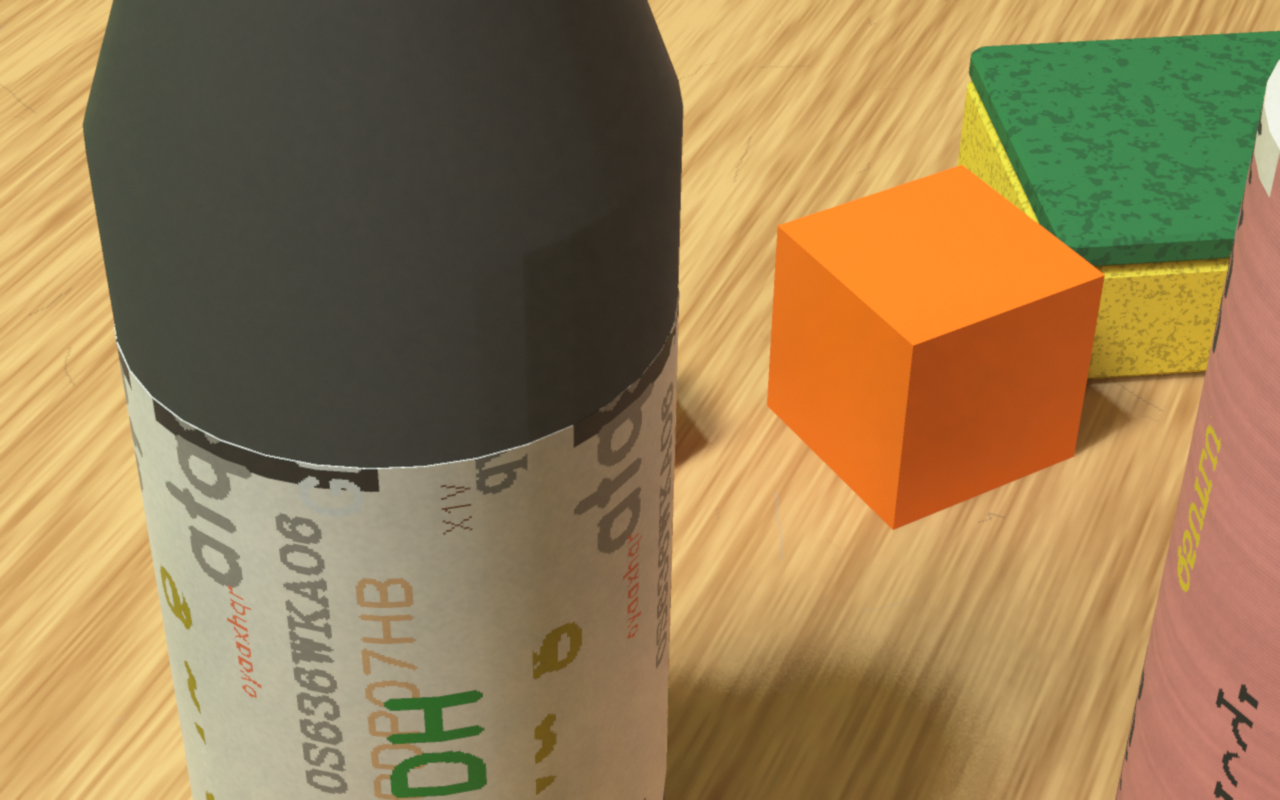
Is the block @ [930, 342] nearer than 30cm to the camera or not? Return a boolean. False
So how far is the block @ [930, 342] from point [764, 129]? 13.6cm
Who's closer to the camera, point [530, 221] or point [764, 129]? Closer: point [530, 221]
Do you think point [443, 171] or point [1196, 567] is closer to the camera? Point [443, 171] is nearer.
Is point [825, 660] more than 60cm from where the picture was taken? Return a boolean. False
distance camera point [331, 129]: Roughly 19.8cm from the viewpoint.
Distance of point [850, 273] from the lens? Its depth is about 37.4cm.
